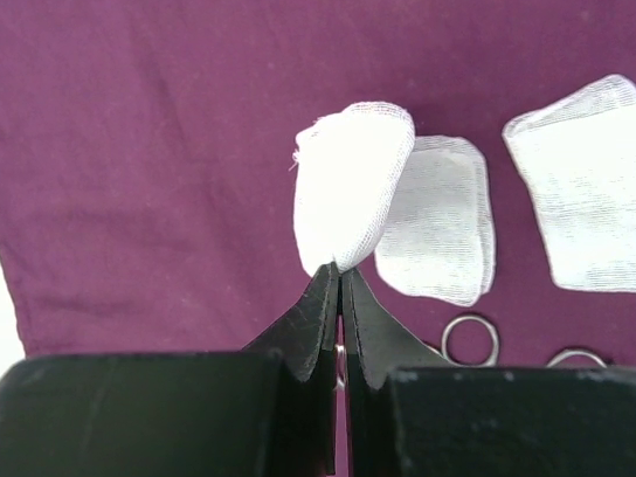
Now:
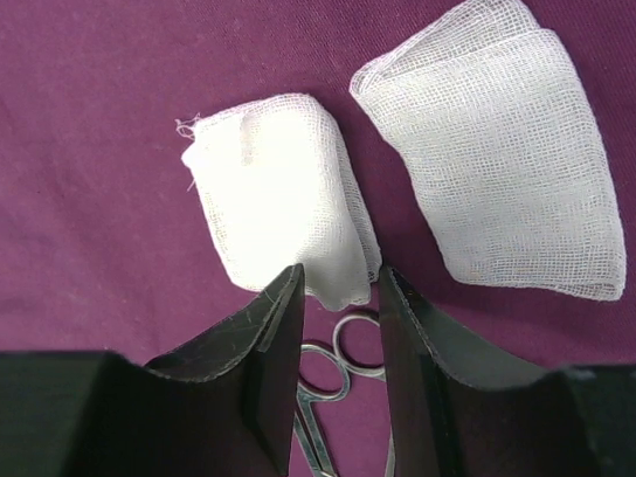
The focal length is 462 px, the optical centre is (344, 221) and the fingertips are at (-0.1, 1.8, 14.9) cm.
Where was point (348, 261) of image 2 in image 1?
[470, 268]
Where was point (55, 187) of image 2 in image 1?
[209, 199]
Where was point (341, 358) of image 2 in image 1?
[446, 356]
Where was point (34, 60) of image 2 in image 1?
[219, 96]
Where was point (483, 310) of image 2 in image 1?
[578, 311]
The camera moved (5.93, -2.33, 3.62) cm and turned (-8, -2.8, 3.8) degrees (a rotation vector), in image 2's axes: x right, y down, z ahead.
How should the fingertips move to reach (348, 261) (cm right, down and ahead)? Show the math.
In image 1: (470, 268)
Lens distortion: small
With the camera's turn undone = (470, 268) rotated by (8, 2.8, -3.8) degrees = (495, 194)
Shift in x = 495 - 348 = 147 px
Pixels from centre = 495 - 344 = 151 px
Depth = (focal length * move right - pixels from centre * move ahead) / shift = (462 * 5.93 - 151 * 3.62) / 147 = (2739.66 - 546.62) / 147 = 2193.04 / 147 = 14.9 cm
Right of the camera = (x - centre x) * depth / focal length = (348 - 344) * 14.9 / 462 = 0.1 cm
Down from the camera = (y - centre y) * depth / focal length = (261 - 221) * 14.9 / 462 = 1.3 cm
From the fingertips = (right, down, depth) - fingertips = (0.1, 1.3, 14.9) - (-0.1, 1.8, 14.9) = (0.2, -0.5, 0.0) cm
If I closed now, would that point be between the fingertips? yes
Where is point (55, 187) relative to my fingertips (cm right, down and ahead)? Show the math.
In image 1: (209, 199)
Lens distortion: small
With the camera's turn undone = (209, 199) rotated by (8, 2.8, -3.8) degrees = (228, 143)
Shift in x = 228 - 55 = 173 px
Pixels from centre = 228 - 344 = -116 px
Depth = (focal length * move right - pixels from centre * move ahead) / shift = (462 * 5.93 - (-116) * 3.62) / 173 = (2739.66 - (-419.92)) / 173 = 3159.58 / 173 = 18.3 cm
Right of the camera ~ -11.6 cm
Down from the camera ~ -1.4 cm
From the fingertips = (right, down, depth) - fingertips = (-11.6, -1.4, 18.3) - (-0.1, 1.8, 14.9) = (-11.5, -3.2, 3.4) cm
If I closed now, would that point be between the fingertips? no
